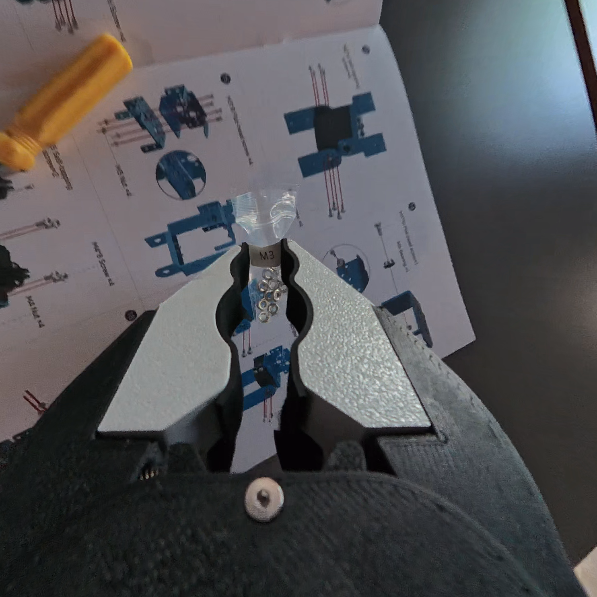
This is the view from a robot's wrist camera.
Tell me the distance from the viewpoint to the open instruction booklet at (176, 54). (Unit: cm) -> ~14.6cm
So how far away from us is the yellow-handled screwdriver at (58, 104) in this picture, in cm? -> ~11.8cm
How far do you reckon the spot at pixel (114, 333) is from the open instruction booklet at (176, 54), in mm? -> ~140mm
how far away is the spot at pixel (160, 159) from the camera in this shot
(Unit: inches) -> ~5.9in
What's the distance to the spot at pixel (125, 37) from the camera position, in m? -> ~0.133m
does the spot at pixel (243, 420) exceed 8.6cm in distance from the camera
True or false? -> True
